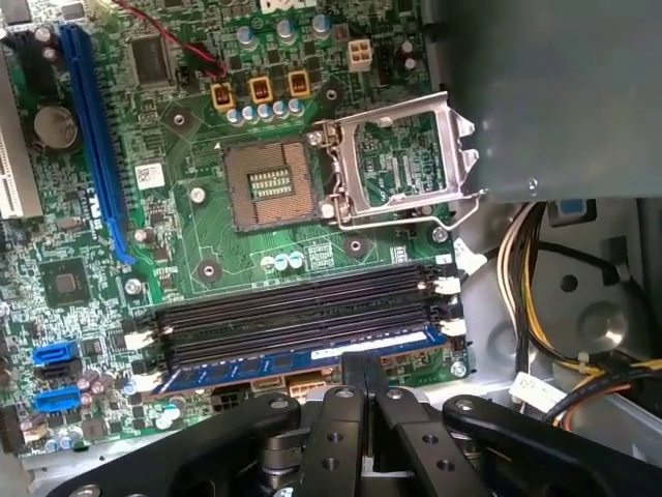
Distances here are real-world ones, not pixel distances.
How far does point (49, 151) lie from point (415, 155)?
18.0 cm

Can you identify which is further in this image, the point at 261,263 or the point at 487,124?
the point at 261,263

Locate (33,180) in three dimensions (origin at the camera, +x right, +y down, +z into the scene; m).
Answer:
(-0.145, -0.035, 0.196)

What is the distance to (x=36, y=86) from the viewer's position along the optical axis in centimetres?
19.0

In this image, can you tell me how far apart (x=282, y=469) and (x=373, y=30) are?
19.1cm

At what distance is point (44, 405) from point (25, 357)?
0.026 meters

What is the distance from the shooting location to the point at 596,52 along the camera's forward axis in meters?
0.101

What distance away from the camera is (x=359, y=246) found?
0.207 meters

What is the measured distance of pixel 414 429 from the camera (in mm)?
95

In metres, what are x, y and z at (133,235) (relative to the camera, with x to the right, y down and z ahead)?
(-0.099, -0.009, 0.203)

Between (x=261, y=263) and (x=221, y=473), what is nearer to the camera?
(x=221, y=473)

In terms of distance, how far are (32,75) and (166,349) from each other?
5.65 inches

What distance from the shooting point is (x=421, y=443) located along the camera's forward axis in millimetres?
87

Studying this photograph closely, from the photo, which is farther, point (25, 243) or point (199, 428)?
point (25, 243)

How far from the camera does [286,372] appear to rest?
178 mm

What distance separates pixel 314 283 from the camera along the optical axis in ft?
0.667

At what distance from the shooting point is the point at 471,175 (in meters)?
0.182
